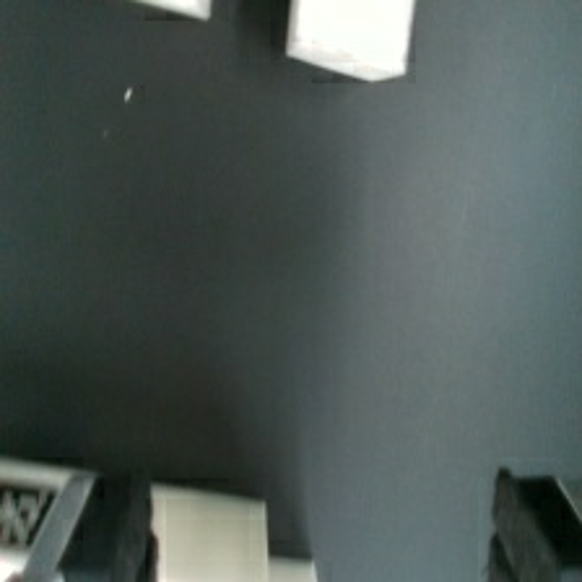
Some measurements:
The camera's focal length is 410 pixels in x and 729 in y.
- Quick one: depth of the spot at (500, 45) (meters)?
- 0.147 meters
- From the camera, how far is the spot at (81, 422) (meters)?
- 0.148 meters
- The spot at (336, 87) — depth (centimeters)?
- 14.2 centimeters
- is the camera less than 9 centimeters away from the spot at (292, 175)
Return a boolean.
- false
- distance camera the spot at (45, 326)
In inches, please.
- 5.6 inches
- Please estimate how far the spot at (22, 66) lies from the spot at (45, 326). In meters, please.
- 0.048 meters
